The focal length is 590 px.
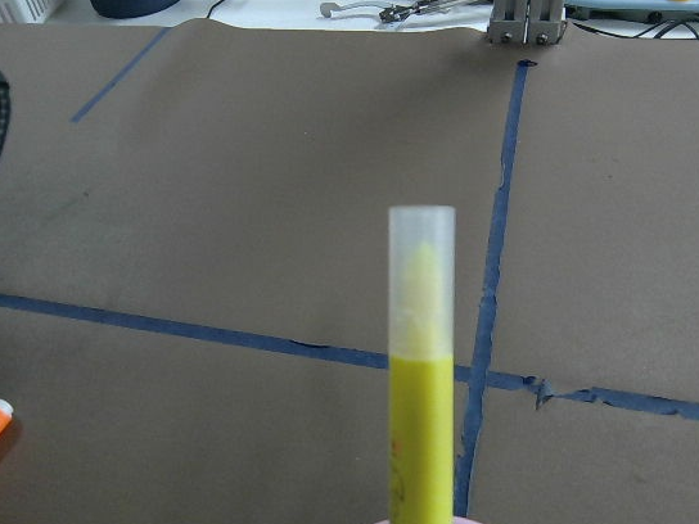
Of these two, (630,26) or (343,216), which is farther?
(630,26)

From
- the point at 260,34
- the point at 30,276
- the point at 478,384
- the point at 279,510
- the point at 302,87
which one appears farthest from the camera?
the point at 260,34

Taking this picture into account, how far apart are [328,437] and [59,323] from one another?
0.651 feet

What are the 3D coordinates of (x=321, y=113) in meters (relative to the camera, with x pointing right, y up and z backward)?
(-0.024, 0.131, -0.526)

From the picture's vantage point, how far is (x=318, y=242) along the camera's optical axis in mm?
412

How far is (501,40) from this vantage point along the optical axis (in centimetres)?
56.2

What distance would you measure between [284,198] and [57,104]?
0.969 ft

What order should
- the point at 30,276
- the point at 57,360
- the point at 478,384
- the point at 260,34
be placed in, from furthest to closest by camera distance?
the point at 260,34, the point at 30,276, the point at 57,360, the point at 478,384

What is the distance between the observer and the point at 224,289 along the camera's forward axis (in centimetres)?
39.1

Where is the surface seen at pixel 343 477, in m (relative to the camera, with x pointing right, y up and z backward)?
(-0.003, -0.106, -0.293)

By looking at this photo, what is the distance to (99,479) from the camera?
30.8cm

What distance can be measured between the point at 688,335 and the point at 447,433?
0.899ft

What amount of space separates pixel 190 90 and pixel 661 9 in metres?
0.602

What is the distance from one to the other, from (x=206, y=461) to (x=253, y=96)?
36.1 centimetres

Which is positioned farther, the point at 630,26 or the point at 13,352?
the point at 630,26

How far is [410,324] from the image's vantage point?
111 millimetres

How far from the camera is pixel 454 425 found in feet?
1.002

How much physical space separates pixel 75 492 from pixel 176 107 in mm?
368

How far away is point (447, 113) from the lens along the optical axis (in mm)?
504

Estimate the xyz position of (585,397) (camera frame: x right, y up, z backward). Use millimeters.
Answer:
(124, -71, -308)

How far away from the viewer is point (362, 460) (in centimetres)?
29.8

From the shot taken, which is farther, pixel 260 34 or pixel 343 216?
pixel 260 34

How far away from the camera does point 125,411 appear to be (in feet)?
1.097
